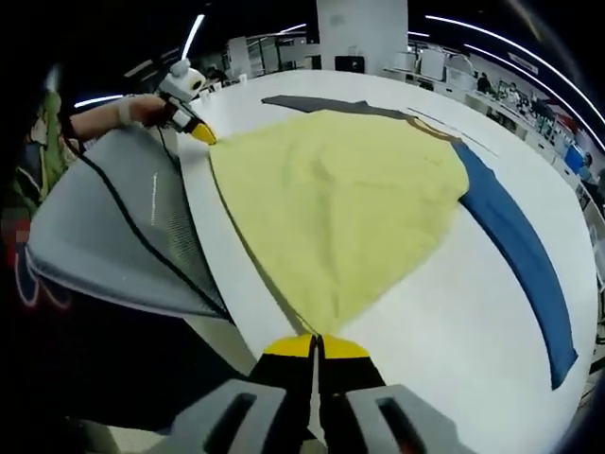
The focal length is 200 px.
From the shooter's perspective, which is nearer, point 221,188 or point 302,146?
point 221,188

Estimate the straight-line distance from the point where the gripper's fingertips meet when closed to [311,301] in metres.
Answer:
0.020

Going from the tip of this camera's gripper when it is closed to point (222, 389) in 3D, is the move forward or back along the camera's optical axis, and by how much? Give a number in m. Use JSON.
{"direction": "back", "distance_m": 0.080}

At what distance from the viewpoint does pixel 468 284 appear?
13.1 centimetres

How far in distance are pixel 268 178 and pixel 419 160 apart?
0.675 ft

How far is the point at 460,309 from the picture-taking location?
0.119 m

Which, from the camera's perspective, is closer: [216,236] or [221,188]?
[216,236]

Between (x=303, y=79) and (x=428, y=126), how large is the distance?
31.12 inches

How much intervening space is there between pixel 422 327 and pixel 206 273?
0.593 ft

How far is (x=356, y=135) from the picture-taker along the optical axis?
0.941 feet

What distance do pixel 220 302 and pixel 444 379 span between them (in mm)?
182

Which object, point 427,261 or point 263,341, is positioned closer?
point 263,341

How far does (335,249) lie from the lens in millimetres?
162

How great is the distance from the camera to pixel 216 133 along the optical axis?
370mm

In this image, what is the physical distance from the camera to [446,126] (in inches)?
13.78

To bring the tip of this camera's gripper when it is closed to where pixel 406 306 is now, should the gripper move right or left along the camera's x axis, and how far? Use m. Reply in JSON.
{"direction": "right", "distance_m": 0.056}

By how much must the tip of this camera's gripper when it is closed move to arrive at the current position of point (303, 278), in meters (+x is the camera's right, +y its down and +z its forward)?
(-0.018, -0.027, 0.021)

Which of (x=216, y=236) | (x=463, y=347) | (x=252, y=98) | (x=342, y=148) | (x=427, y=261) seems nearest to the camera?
(x=463, y=347)

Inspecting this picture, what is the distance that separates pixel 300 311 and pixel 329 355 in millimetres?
56

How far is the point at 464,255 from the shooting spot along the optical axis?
0.147 m

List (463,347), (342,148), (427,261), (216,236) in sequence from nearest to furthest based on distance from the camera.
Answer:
(463,347), (427,261), (216,236), (342,148)

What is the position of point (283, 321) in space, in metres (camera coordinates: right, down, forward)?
(-0.021, 0.055, 0.130)

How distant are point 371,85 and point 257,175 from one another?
0.767m

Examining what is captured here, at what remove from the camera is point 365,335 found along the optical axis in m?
0.120

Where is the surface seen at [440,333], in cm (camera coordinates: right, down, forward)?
(9.2, 6.7, 11.2)

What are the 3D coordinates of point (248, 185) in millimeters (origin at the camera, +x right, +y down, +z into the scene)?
(-78, -66, 224)

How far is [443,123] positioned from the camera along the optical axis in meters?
0.361
